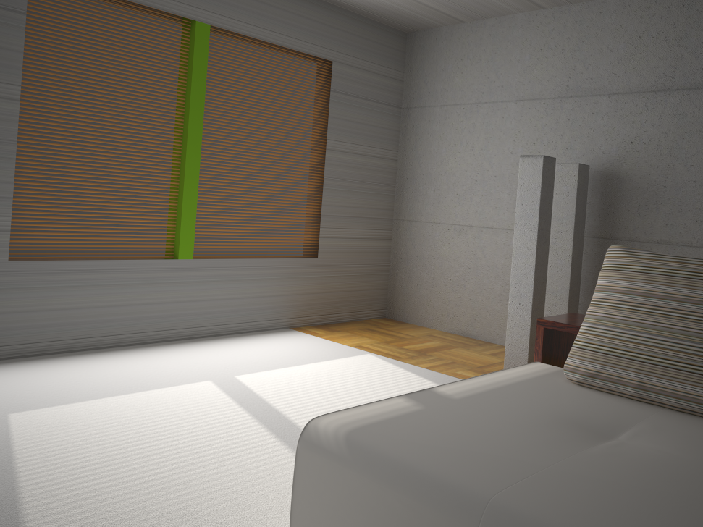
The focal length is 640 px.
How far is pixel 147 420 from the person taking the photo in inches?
135

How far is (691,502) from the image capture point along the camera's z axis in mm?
1688

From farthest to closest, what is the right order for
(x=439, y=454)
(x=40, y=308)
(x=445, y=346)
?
(x=445, y=346)
(x=40, y=308)
(x=439, y=454)

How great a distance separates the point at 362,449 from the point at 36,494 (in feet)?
4.76

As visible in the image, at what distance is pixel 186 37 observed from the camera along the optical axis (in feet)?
16.8

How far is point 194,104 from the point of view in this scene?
5106mm

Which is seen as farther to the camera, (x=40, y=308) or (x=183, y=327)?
(x=183, y=327)

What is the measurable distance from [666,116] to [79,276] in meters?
4.66

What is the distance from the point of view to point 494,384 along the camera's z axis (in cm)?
267

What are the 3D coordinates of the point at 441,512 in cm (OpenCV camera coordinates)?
(23, 63, 168)

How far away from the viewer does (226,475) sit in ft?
9.41

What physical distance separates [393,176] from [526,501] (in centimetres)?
554

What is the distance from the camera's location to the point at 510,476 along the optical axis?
1760 mm

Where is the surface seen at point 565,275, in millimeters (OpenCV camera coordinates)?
(1752, 95, 5271)

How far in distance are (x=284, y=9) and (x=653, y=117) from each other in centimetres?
329

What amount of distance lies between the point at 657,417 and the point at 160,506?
1895 millimetres

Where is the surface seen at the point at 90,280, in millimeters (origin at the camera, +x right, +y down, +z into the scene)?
(-1903, 121, 4698)

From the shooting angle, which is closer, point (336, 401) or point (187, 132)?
point (336, 401)

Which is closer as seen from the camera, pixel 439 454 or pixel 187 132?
pixel 439 454

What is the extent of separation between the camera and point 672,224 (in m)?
5.01

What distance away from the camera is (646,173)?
513 cm

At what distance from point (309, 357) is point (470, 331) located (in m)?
1.98

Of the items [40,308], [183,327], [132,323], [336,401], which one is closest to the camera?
[336,401]
